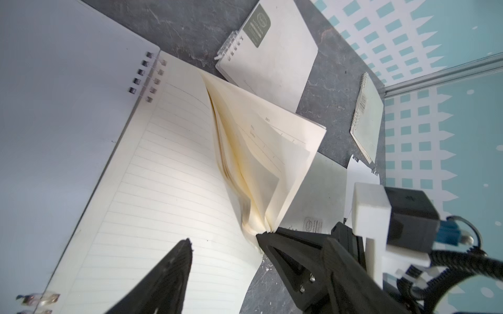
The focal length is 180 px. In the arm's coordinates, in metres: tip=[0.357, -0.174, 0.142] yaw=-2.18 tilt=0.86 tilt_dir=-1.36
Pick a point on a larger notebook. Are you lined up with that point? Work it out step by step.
Larger notebook: pixel (212, 159)
Where the gripper would land if lowered straight down: (182, 213)
Error right in the picture ≈ 0.033 m
Error up in the picture ≈ 0.057 m
Picture right, in the arm's axes = (cos(yaw), sin(yaw)) = (cos(-2.18), sin(-2.18)) = (-0.572, -0.820)
Picture up, in the arm's axes = (-sin(yaw), cos(yaw)) = (0.820, -0.572)
Move = error right · picture right + error up · picture up = 0.033 · (-0.572, -0.820) + 0.057 · (0.820, -0.572) = (0.028, -0.060) m
New position = tip + move = (0.357, -0.174) + (0.028, -0.060) = (0.385, -0.234) m
Distance to move = √(0.028² + (-0.060)²) = 0.066 m
Lined up (within 0.02 m)? 0.066 ≥ 0.02, so no
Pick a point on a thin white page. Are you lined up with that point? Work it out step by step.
Thin white page: pixel (159, 201)
Where the gripper would land if lowered straight down: (182, 213)
Error right in the picture ≈ -0.023 m
Error up in the picture ≈ 0.014 m
Picture right, in the arm's axes = (cos(yaw), sin(yaw)) = (cos(-2.18), sin(-2.18)) = (-0.572, -0.820)
Picture up, in the arm's axes = (-sin(yaw), cos(yaw)) = (0.820, -0.572)
Move = error right · picture right + error up · picture up = -0.023 · (-0.572, -0.820) + 0.014 · (0.820, -0.572) = (0.025, 0.011) m
New position = tip + move = (0.357, -0.174) + (0.025, 0.011) = (0.382, -0.163) m
Distance to move = √(0.025² + 0.011²) = 0.027 m
Lined up (within 0.02 m)? 0.027 ≥ 0.02, so no
